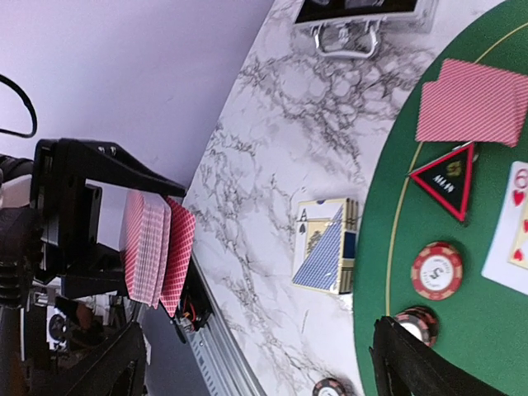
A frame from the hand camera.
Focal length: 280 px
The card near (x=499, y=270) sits 7 in from the gripper's fingertips.
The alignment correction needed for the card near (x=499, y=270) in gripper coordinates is 7 in right and 1 in down.
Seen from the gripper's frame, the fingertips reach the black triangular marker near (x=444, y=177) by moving 6 in right, 1 in up and 4 in forward.
